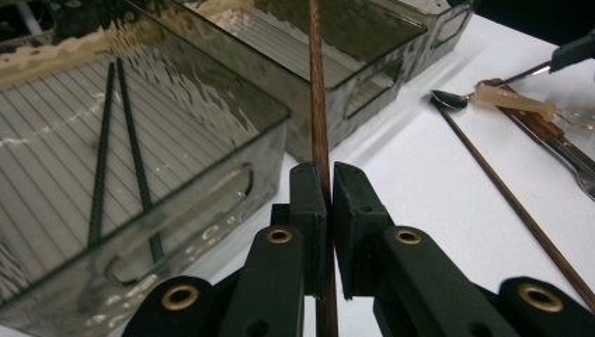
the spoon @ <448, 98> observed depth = 31.5 centimeters
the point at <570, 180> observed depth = 27.6 centimeters
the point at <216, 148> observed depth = 24.8 centimeters
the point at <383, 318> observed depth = 7.1 centimeters
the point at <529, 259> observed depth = 21.9 centimeters
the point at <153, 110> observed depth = 26.6 centimeters
